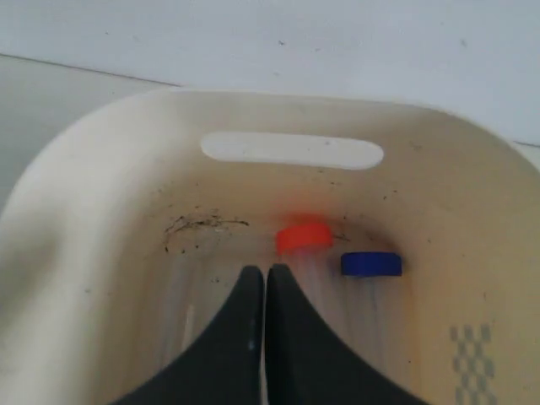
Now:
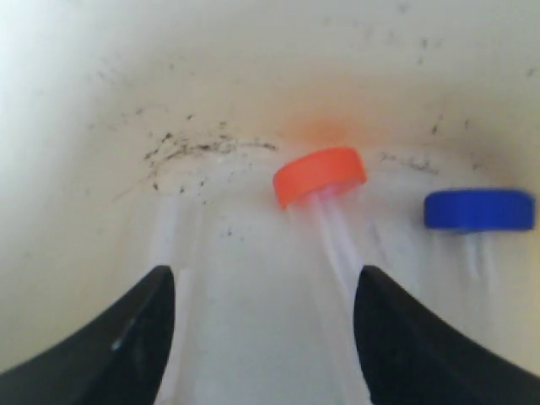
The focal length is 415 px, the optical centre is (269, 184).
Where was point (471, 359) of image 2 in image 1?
on the gripper
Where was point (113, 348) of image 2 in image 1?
on the gripper
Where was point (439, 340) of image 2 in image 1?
on the gripper
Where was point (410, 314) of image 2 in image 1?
on the gripper
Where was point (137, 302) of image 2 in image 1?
on the gripper
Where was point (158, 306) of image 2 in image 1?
on the gripper
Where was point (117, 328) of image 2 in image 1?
on the gripper
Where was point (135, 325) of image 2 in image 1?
on the gripper
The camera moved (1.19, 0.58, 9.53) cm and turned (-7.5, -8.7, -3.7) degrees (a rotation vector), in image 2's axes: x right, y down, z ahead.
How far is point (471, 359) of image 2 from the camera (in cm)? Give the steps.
Same point in image 1: it moves with the camera, so can't triangulate
Depth: about 7.2 cm
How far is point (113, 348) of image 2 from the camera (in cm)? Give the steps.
Same point in image 1: it moves with the camera, so can't triangulate
Depth: about 7.5 cm
